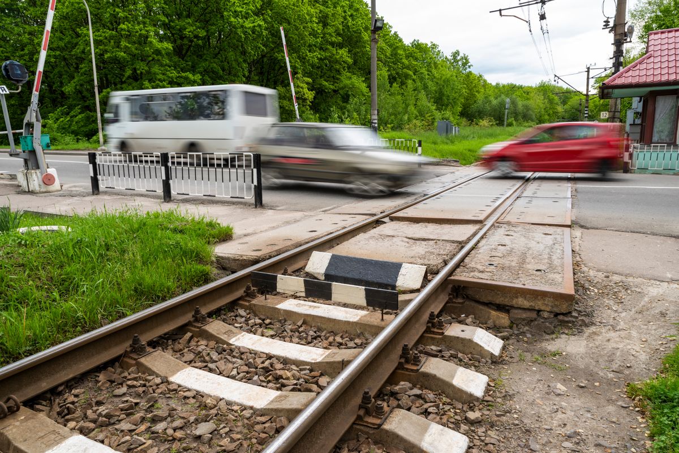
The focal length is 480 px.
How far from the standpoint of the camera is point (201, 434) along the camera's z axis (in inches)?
92.0

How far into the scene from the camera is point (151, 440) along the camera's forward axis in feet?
7.66

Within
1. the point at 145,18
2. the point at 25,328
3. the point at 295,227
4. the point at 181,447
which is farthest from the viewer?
the point at 145,18

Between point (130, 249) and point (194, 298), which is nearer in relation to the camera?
point (194, 298)

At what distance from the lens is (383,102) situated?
1187 inches

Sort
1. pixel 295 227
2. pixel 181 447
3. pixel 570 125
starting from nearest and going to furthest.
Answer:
pixel 181 447 < pixel 295 227 < pixel 570 125

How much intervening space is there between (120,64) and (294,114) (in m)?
12.9

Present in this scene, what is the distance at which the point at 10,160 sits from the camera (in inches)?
918

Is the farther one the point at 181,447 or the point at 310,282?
the point at 310,282

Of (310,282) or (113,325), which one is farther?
(310,282)

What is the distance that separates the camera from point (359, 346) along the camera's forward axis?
331 cm

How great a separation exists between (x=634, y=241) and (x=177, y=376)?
610 cm

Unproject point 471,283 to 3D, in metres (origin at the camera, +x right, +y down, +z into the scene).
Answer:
(1.12, 0.49, 4.12)

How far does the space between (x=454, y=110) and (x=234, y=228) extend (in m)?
52.0

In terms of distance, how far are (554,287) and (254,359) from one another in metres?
2.47

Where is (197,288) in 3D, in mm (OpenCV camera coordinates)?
(-1233, 536, 4215)

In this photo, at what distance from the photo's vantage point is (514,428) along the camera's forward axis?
251 centimetres

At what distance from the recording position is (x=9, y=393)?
8.68 feet

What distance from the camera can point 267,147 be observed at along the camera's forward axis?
11953 millimetres

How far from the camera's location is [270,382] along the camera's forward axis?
2.88 meters

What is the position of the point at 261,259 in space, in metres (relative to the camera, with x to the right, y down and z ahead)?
(-0.81, 0.34, 5.07)

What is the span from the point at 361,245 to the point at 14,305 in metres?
3.42

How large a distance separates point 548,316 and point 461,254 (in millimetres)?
1352
